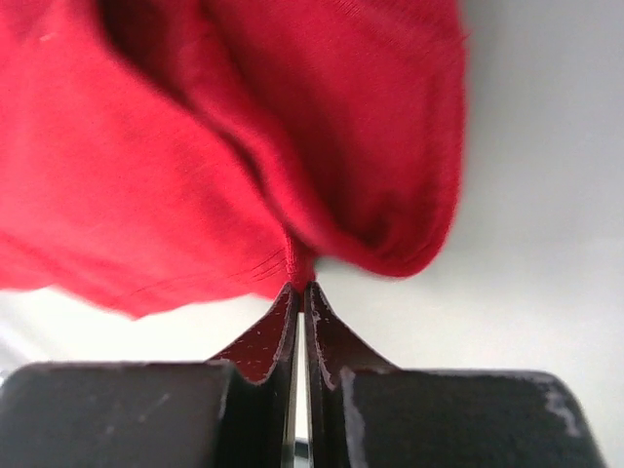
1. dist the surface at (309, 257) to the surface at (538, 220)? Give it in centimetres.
About 7.5 centimetres.
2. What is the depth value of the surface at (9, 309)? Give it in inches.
About 15.0 inches.
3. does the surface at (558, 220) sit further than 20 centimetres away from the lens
No.
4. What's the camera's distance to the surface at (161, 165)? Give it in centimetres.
About 14.1 centimetres.
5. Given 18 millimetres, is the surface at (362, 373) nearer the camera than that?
No.
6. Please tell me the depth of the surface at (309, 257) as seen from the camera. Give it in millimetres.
About 142 millimetres.
